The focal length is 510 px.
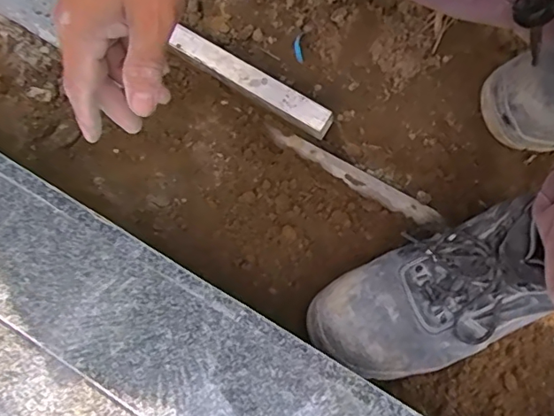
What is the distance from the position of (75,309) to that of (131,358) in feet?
0.18

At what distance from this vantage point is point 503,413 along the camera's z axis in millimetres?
459

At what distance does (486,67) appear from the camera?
0.57 metres

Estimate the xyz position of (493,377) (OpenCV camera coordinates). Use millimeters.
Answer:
(199, 156, 465)

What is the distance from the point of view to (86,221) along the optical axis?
15.36 inches

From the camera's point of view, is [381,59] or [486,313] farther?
[381,59]

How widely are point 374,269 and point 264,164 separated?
0.17 m

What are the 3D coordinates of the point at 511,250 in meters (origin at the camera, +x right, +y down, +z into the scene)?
(0.171, 0.031, 0.369)

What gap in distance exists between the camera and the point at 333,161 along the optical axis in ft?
1.81

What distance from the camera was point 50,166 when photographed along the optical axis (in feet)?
1.75

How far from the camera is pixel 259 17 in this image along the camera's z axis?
58.3cm

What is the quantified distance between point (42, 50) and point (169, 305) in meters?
0.40

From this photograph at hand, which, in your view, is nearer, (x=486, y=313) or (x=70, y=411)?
(x=70, y=411)

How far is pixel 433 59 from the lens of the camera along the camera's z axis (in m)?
0.56

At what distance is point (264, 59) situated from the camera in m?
0.59

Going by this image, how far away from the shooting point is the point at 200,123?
1.869ft

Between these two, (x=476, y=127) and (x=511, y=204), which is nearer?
(x=511, y=204)

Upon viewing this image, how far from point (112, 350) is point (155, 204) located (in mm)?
195

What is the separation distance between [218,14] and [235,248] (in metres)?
0.28

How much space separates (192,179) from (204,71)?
13.1 cm

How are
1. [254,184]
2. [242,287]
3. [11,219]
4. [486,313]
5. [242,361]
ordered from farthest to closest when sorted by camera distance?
[254,184] > [242,287] > [486,313] > [11,219] > [242,361]

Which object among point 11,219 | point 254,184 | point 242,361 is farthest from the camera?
point 254,184

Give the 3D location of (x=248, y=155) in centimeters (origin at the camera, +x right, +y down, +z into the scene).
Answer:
(-3.1, -5.8, 55.3)
